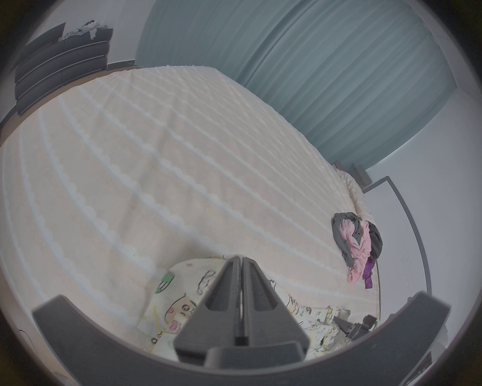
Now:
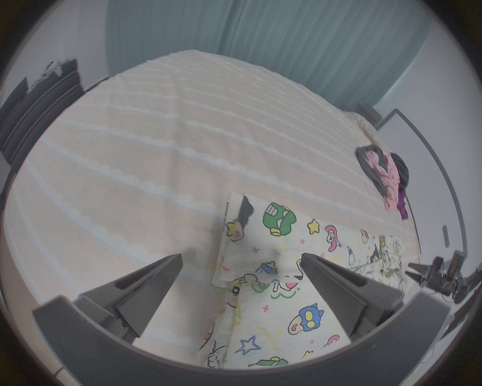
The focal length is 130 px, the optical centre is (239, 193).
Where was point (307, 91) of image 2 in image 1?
[306, 143]
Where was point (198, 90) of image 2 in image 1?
[192, 121]
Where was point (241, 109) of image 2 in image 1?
[224, 157]
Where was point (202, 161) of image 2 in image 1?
[158, 214]
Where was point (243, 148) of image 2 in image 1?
[206, 207]
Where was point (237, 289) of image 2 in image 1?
[155, 340]
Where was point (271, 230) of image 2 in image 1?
moved
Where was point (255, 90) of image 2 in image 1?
[251, 135]
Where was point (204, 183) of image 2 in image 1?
[152, 239]
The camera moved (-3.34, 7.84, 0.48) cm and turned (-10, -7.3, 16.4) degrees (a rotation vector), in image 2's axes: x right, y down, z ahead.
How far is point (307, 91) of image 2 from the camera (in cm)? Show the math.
Match in image 1: (306, 143)
Lens distortion: too large to triangulate
Estimated depth ≈ 73.5 cm
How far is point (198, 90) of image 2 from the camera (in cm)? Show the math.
Match in image 1: (192, 121)
Lens distortion: too large to triangulate
Estimated depth ≈ 30.0 cm
